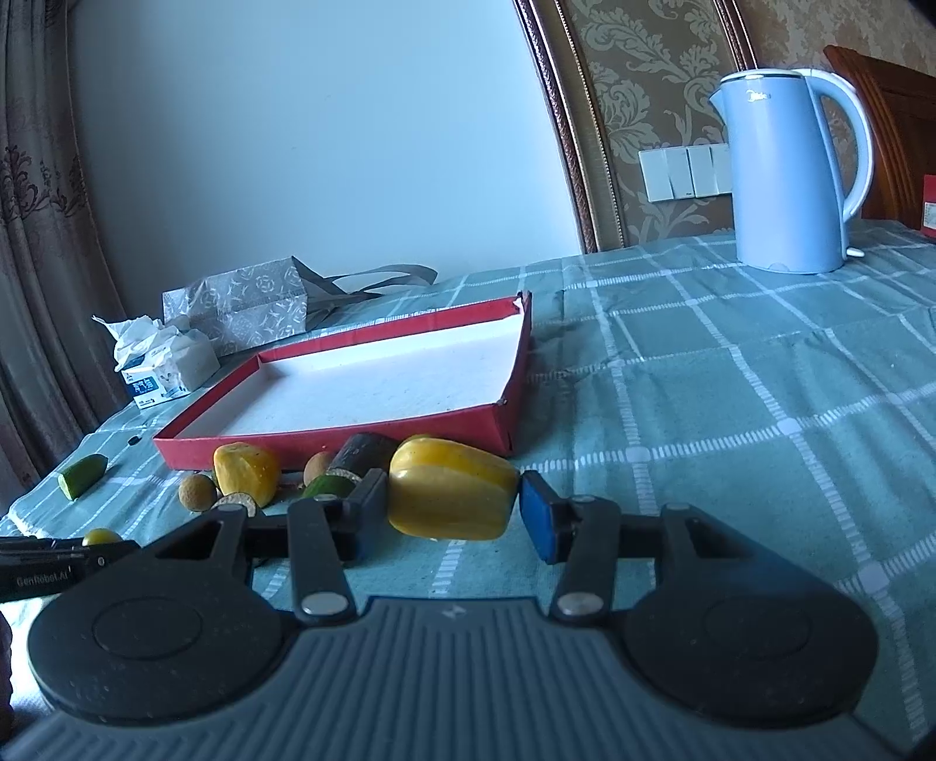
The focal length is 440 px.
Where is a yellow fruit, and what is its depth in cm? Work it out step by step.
Pixel: (451, 498)
Edge pixels: (389, 479), (513, 504)
Size in the image = √((513 − 389)² + (504 − 479)²) = 126 px
Physical size ≈ 3.9 cm
Distance = focal length × physical size ÷ size in the image = 440 × 3.9 ÷ 126 = 13.6 cm
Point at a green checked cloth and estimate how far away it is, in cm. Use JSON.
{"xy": [732, 410], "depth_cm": 21.1}
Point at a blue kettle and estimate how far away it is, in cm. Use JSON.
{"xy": [790, 170], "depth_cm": 32.0}
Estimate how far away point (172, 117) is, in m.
0.775
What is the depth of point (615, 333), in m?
0.346
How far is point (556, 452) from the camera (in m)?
0.230
